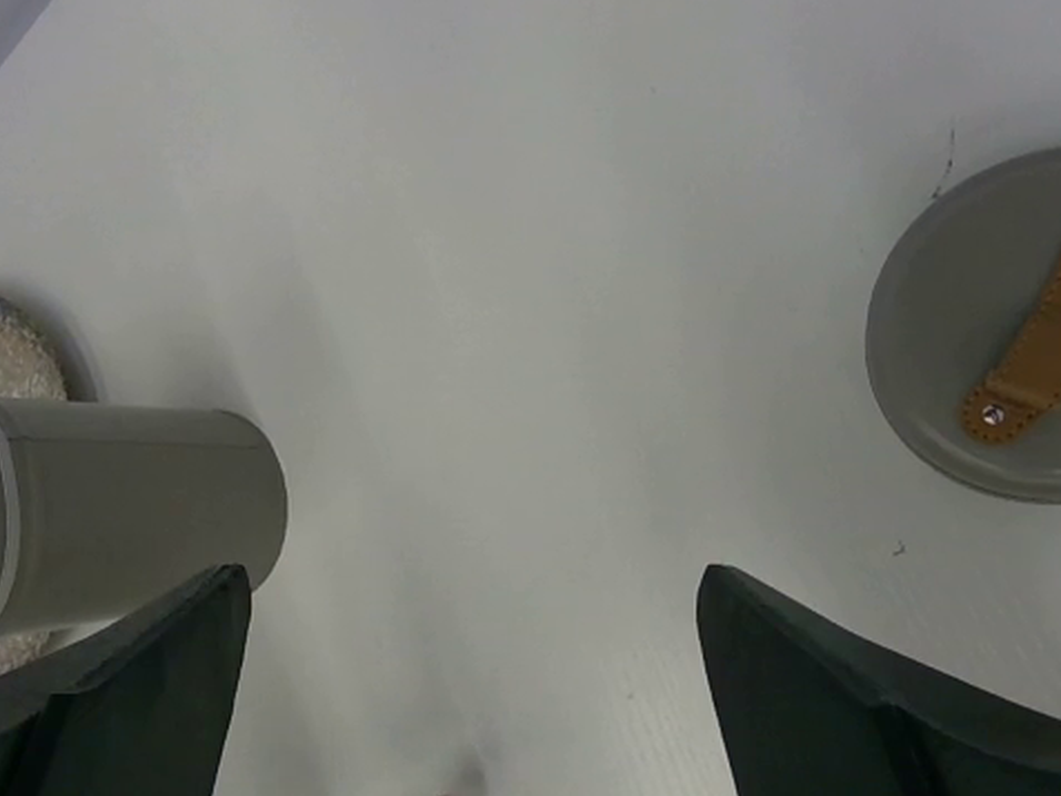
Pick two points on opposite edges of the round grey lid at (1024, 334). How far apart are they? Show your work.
Actual span ≈ 10.5 cm
Edges: (1024, 156), (1024, 499)
Span in pixels = 499 - 156 = 343 px
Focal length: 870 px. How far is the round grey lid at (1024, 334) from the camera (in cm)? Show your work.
Distance from the camera = focal length × actual span / span in pixels = 870 × 10.5 / 343 = 26.6 cm
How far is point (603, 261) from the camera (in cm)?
35.7
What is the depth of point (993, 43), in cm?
28.3
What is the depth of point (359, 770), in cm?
42.6
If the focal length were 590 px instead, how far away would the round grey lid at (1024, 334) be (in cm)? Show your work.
Distance from the camera = focal length × actual span / span in pixels = 590 × 10.5 / 343 = 18.1 cm
